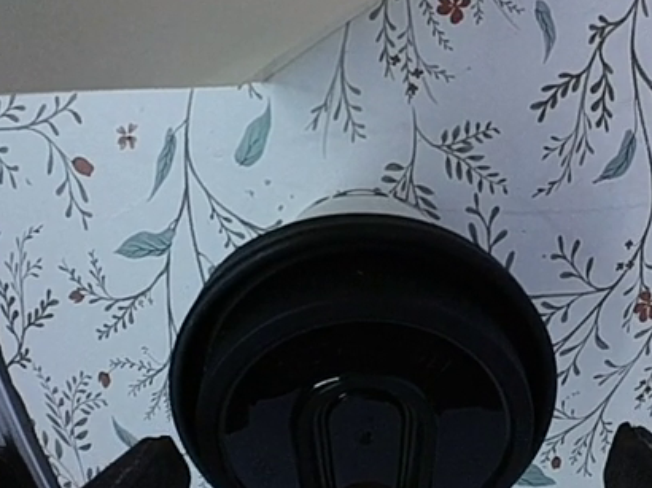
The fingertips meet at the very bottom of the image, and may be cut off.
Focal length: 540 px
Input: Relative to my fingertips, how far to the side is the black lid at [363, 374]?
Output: 0.5 cm to the left
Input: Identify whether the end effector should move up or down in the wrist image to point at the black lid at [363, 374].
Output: up
